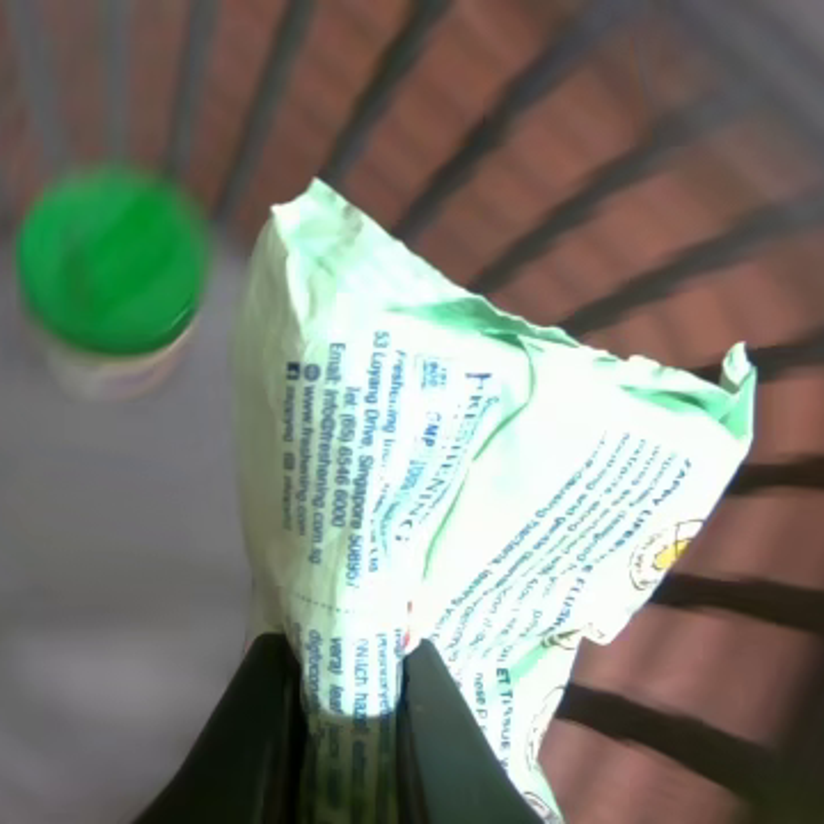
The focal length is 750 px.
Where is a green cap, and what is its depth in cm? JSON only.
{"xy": [111, 241], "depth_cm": 25.0}
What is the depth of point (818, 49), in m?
0.154
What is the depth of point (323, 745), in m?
0.076
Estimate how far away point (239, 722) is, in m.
0.070
